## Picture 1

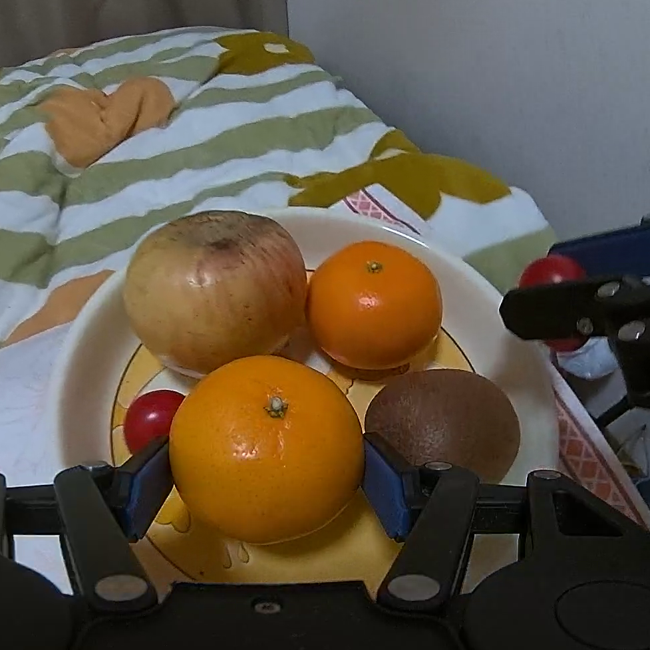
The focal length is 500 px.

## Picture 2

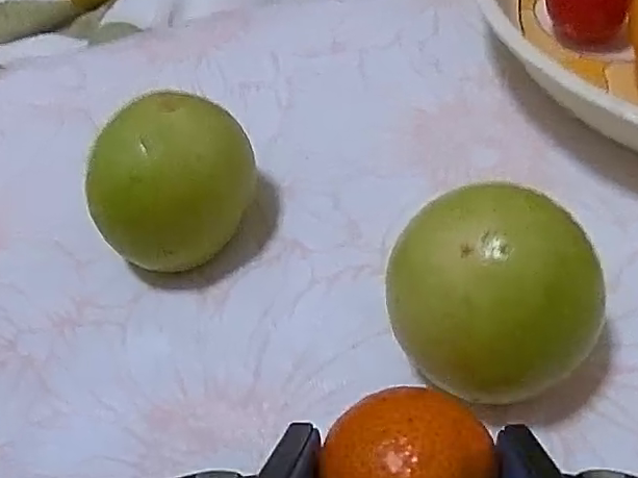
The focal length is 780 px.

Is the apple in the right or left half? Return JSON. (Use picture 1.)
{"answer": "left"}

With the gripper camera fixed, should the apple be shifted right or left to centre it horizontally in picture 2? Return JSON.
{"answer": "left"}

